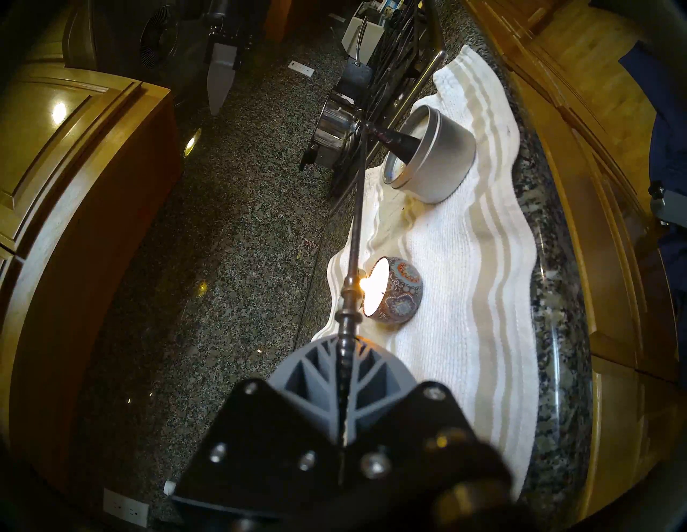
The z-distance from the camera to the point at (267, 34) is 1.074 m.
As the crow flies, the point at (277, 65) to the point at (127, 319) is 1.145 m.
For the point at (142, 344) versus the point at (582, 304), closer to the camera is the point at (582, 304).
